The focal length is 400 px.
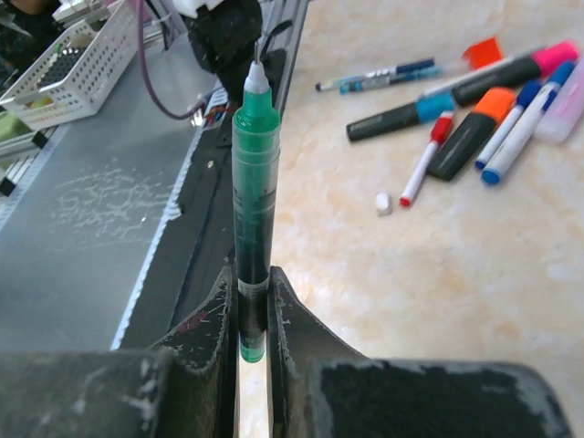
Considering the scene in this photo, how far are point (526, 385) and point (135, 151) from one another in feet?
2.029

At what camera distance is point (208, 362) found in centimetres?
6.6

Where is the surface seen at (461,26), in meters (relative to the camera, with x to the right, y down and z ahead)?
(0.200, -0.229, 0.479)

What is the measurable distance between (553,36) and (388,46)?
17.5 centimetres

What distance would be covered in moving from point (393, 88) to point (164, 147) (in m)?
0.320

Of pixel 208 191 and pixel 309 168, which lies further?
pixel 208 191

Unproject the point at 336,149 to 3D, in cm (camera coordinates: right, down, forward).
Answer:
(4.7, -7.5, 43.2)

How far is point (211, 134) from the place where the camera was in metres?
0.531

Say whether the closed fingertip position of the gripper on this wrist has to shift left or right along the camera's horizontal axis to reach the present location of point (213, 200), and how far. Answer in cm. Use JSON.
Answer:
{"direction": "left", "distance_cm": 7.8}

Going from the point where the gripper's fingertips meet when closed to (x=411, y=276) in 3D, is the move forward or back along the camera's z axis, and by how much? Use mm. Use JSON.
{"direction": "forward", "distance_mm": 165}

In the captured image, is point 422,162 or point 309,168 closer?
point 422,162

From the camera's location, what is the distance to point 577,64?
0.365 m

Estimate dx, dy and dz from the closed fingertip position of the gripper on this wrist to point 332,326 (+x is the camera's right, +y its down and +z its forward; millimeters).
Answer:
(45, 63, 164)

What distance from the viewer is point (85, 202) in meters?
0.552

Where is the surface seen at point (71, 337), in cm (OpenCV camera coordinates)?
(-23.3, 12.5, 40.0)

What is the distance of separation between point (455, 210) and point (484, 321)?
9.7cm

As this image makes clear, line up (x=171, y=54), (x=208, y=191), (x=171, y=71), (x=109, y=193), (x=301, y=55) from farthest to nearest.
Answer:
1. (x=171, y=54)
2. (x=171, y=71)
3. (x=301, y=55)
4. (x=109, y=193)
5. (x=208, y=191)

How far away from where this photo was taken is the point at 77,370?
0.107 feet

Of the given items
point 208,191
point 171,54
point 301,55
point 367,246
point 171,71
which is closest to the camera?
point 367,246

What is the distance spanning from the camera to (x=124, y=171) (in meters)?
0.563

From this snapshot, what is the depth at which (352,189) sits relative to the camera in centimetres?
39.0

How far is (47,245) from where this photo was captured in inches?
20.51

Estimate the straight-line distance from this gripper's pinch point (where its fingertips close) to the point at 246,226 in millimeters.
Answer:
57

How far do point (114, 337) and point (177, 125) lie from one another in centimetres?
32.8

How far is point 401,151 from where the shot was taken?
0.395 metres

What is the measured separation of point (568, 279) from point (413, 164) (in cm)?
15.8

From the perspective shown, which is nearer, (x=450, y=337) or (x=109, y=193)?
(x=450, y=337)
